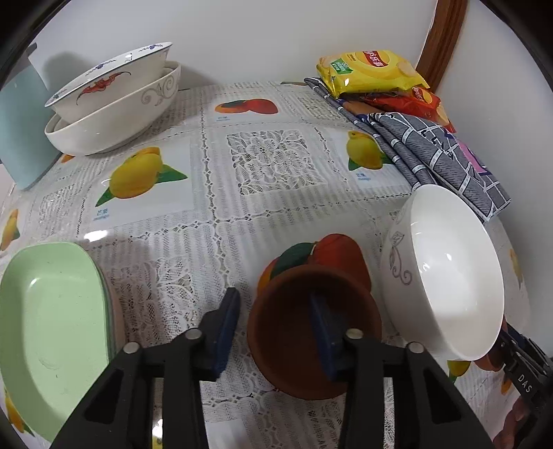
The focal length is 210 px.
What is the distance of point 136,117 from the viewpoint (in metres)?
0.153

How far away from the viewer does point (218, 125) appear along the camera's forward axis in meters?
0.208

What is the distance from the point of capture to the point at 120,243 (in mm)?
130

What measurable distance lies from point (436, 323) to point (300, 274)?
2.93 inches

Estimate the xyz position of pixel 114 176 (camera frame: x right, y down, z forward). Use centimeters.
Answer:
(-15.2, -6.1, 15.5)

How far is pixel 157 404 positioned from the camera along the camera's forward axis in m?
0.085

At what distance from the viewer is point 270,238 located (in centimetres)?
14.8

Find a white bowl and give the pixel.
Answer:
(446, 273)

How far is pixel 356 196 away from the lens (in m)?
0.181

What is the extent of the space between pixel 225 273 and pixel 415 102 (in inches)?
16.12

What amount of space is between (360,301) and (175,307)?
10.9 cm

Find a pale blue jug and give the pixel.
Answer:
[20, 127]

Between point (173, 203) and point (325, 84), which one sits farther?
point (325, 84)

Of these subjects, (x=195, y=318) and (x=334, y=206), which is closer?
(x=195, y=318)

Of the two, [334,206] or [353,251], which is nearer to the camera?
[353,251]

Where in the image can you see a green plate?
(45, 328)

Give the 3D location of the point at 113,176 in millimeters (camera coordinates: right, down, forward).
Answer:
(-153, -61, 155)

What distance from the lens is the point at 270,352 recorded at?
9.7 cm

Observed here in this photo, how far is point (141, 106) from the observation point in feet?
0.478

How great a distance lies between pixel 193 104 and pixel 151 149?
0.117m
